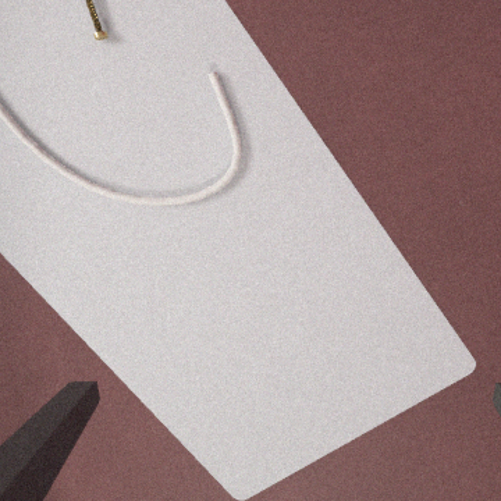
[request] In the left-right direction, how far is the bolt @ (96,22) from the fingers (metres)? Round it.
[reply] 0.11 m to the left, roughly.
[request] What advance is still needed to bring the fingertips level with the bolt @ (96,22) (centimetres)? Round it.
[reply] About 17 cm, forward only.
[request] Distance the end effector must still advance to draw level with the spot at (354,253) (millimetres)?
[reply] About 166 mm, forward only.
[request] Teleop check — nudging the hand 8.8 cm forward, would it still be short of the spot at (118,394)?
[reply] Yep
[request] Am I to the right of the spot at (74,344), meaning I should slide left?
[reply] Yep
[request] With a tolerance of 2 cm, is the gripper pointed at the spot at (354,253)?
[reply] Nope
